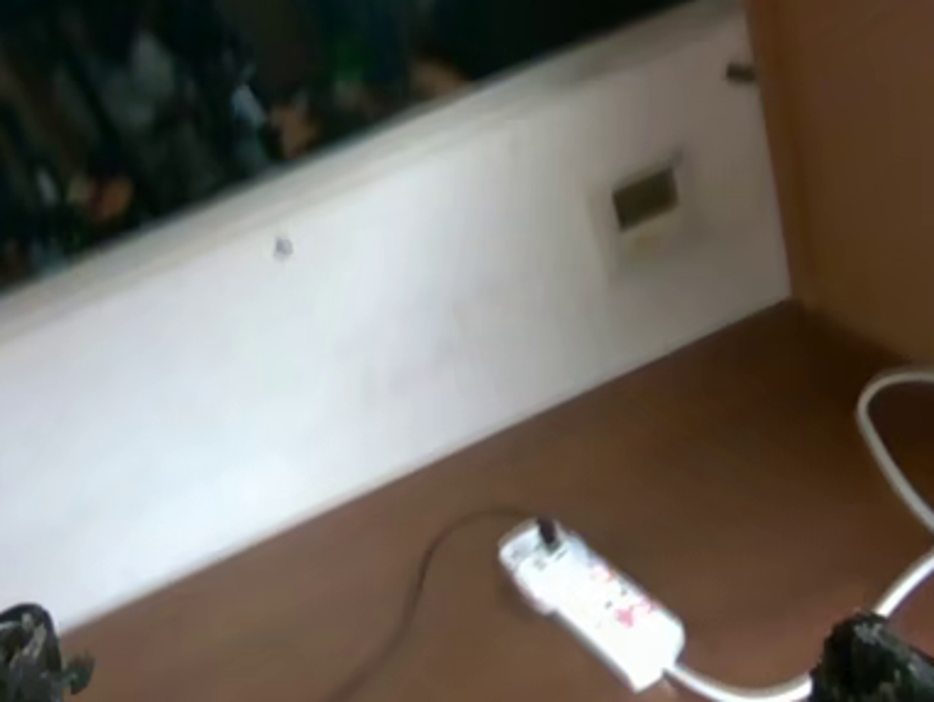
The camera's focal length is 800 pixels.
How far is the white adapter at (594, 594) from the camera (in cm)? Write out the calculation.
Physical size ≈ 6.7 cm
Edge pixels: (568, 626), (615, 570)
Size in the image = sqrt((615 - 568)^2 + (626 - 570)^2) = 73 px
Depth = focal length * physical size / size in the image = 800 * 6.7 / 73 = 73.4 cm
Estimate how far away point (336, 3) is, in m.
0.82
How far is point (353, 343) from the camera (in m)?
0.92
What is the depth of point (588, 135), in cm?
89.0
